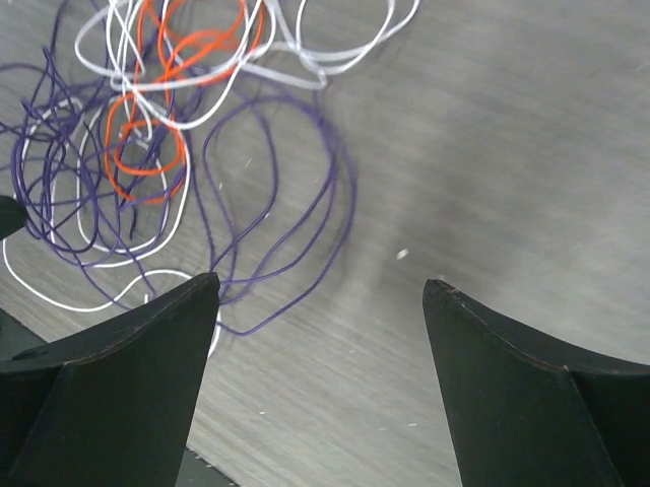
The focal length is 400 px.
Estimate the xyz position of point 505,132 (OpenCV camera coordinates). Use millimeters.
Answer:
(85, -53, 188)

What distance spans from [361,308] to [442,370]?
9.4 cm

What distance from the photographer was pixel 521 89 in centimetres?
18.3

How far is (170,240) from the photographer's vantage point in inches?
9.96

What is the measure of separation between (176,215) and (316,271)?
9.8 centimetres

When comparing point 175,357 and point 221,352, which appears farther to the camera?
point 221,352

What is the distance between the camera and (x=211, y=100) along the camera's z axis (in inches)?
9.13

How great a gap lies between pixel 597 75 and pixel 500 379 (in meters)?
0.159

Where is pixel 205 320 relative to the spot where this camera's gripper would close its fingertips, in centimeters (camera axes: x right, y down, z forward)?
(-3.9, 0.9, -1.2)

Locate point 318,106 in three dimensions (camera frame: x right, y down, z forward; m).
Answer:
(-0.004, -0.074, 0.213)

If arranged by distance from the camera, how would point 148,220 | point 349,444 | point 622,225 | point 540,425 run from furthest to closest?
point 148,220, point 349,444, point 622,225, point 540,425

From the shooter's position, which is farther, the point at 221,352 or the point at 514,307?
the point at 221,352

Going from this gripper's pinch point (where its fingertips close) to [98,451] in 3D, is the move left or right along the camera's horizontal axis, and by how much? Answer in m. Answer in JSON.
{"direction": "left", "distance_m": 0.040}

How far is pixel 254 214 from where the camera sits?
233 millimetres

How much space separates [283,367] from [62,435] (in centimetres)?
18.2

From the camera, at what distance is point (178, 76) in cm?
23.7

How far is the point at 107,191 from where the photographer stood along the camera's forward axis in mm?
263

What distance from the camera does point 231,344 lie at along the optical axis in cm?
24.9

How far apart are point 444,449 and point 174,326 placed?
0.176 meters

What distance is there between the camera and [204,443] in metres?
0.265

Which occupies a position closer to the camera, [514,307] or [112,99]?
[514,307]

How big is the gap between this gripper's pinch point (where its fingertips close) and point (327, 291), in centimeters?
7.7

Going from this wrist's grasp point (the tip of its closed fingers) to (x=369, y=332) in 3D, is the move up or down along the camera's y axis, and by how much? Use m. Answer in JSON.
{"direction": "down", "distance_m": 0.032}

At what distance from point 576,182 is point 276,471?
237 millimetres

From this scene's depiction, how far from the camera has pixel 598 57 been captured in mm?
173

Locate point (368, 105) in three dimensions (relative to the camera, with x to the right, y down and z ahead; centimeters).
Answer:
(2.2, -7.1, 20.6)

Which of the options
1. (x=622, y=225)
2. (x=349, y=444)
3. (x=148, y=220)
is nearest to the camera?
(x=622, y=225)
